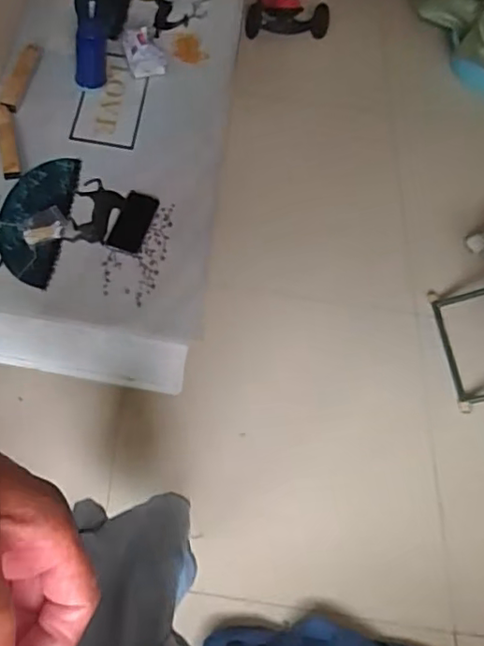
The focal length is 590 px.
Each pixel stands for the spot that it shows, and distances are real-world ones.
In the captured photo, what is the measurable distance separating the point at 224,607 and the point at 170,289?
2.403 ft

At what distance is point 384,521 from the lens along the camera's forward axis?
1.608 meters

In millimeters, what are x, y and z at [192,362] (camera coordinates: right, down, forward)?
(-148, 103, 1575)

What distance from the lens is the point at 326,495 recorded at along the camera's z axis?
1.571 metres

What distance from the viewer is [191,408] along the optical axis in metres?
1.554

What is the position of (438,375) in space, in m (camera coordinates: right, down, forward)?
(0.524, 0.144, 1.843)

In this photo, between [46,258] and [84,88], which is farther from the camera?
[84,88]

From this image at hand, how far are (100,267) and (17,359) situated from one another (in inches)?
14.42

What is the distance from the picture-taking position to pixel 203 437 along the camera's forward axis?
1539 millimetres

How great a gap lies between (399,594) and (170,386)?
71.6cm

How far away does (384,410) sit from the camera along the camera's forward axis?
1.775 m

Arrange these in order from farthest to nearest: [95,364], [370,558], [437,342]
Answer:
[437,342] > [370,558] > [95,364]

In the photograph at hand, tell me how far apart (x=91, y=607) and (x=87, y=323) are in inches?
37.26

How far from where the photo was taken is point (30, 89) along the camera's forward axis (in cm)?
142.0

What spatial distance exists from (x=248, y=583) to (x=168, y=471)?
305mm

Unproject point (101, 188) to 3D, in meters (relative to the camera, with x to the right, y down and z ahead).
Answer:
(-0.336, -0.316, 1.324)

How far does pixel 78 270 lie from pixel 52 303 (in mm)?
97

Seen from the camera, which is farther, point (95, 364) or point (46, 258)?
point (95, 364)

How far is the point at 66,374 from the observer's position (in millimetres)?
1432

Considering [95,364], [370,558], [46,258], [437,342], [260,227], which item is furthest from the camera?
[437,342]

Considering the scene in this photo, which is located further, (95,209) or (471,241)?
(471,241)

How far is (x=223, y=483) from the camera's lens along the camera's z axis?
1.510 metres

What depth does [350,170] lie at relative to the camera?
183.2 centimetres
